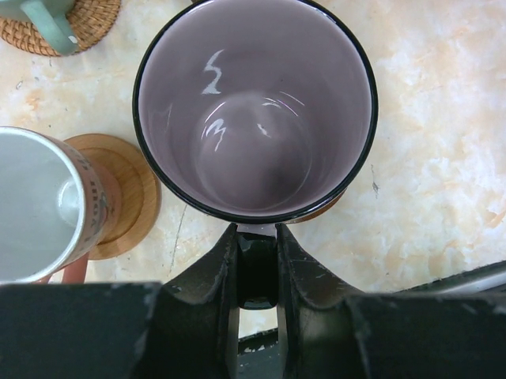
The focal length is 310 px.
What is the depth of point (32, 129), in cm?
22.1
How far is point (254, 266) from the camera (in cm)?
11.5
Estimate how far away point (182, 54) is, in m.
0.127
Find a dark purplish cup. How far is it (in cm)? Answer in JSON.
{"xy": [255, 98], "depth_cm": 17.1}
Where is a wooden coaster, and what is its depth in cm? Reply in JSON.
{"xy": [120, 157], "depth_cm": 22.0}
